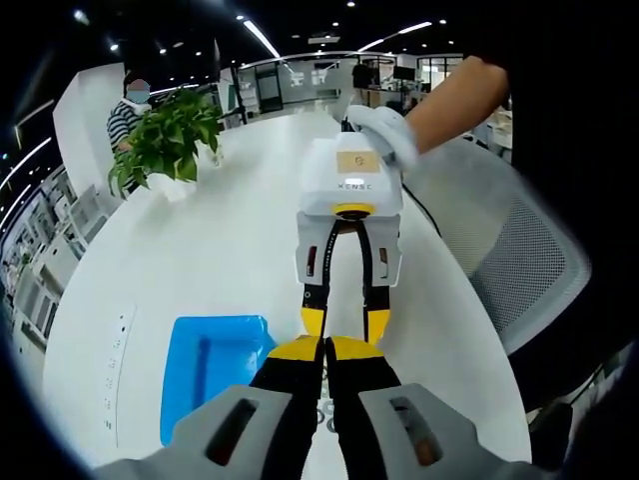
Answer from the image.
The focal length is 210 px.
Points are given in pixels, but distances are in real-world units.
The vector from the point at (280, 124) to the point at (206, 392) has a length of 1407 mm.
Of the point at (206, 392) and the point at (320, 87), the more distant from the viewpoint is the point at (320, 87).
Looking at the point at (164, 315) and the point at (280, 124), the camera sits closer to the point at (164, 315).
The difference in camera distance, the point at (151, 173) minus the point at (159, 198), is -177 mm.
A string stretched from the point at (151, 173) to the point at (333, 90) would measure 5927 mm.
